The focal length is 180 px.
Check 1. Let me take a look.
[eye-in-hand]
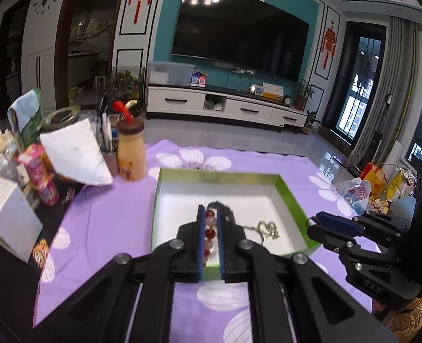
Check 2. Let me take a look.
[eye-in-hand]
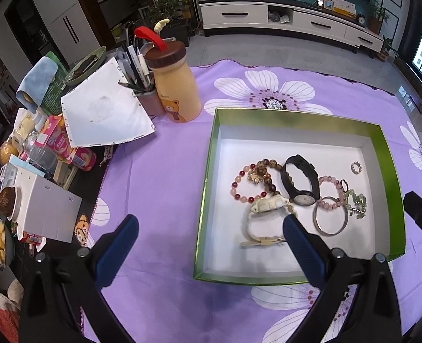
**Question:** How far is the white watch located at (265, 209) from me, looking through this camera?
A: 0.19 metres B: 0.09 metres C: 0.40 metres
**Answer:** A: 0.19 metres

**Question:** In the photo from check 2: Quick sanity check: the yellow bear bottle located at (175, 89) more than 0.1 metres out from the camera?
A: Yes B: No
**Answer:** A: Yes

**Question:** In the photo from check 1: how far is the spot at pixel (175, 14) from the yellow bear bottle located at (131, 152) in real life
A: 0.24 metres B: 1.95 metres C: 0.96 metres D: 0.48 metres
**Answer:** B: 1.95 metres

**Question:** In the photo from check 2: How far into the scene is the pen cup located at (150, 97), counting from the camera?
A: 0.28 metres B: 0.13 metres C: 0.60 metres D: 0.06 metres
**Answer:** A: 0.28 metres

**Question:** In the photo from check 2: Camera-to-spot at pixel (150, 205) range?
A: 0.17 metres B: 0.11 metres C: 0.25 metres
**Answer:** C: 0.25 metres

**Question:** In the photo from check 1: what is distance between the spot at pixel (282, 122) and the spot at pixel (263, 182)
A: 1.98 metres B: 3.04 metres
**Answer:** A: 1.98 metres

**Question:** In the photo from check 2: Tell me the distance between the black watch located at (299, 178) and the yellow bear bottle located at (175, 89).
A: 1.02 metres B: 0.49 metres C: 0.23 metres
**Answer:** C: 0.23 metres

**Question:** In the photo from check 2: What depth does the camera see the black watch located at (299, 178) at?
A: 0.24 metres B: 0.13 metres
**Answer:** A: 0.24 metres

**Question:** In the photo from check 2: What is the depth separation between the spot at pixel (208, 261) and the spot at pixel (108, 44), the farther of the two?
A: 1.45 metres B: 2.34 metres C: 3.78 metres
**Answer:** A: 1.45 metres

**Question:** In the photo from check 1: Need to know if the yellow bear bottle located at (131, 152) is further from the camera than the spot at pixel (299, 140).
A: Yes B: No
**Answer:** B: No

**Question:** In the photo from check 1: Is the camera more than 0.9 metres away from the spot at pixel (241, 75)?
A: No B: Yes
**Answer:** B: Yes

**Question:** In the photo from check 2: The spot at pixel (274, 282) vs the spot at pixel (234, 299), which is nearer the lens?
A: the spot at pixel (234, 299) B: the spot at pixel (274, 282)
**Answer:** B: the spot at pixel (274, 282)

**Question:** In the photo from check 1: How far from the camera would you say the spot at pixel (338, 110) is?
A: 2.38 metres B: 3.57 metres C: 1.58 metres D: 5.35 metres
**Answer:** A: 2.38 metres

